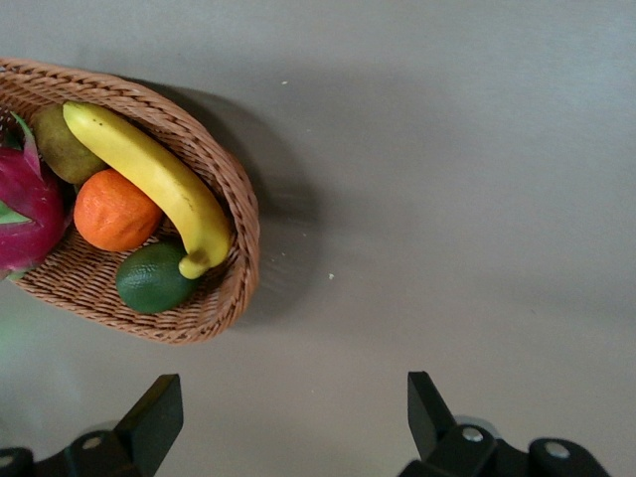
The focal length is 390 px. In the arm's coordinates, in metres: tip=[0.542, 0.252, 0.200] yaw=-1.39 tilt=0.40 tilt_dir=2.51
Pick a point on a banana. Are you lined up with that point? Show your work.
Banana: at (111, 138)
Spot straight below the gripper: (372, 225)
Offset right in the image ≈ -0.205 m
Offset up in the image ≈ 0.077 m
Image right, in the arm's axes = (cos(yaw), sin(yaw)) = (cos(-1.39), sin(-1.39)) = (0.180, -0.984)
Image up, in the arm's axes = (-sin(yaw), cos(yaw)) = (0.984, 0.180)
Move = offset right * image right + offset up * image up = -0.205 * (0.180, -0.984) + 0.077 * (0.984, 0.180) = (0.039, 0.216) m
Goal = tip + move = (0.542, 0.252) + (0.039, 0.216) = (0.581, 0.468) m
Length of the move = sqrt(0.039^2 + 0.216^2) = 0.219 m
Lined up (within 0.02 m)? 0.219 >= 0.02, so no
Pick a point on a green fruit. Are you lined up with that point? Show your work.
Green fruit: at (151, 283)
Spot straight below the gripper: (372, 225)
Offset right in the image ≈ -0.184 m
Offset up in the image ≈ -0.048 m
Image right, in the arm's axes = (cos(yaw), sin(yaw)) = (cos(-1.39), sin(-1.39)) = (0.180, -0.984)
Image up, in the arm's axes = (-sin(yaw), cos(yaw)) = (0.984, 0.180)
Move = offset right * image right + offset up * image up = -0.184 * (0.180, -0.984) + (-0.048) * (0.984, 0.180) = (-0.080, 0.172) m
Goal = tip + move = (0.542, 0.252) + (-0.080, 0.172) = (0.462, 0.424) m
Length of the move = sqrt((-0.080)^2 + 0.172^2) = 0.190 m
Lined up (within 0.02 m)? 0.190 >= 0.02, so no
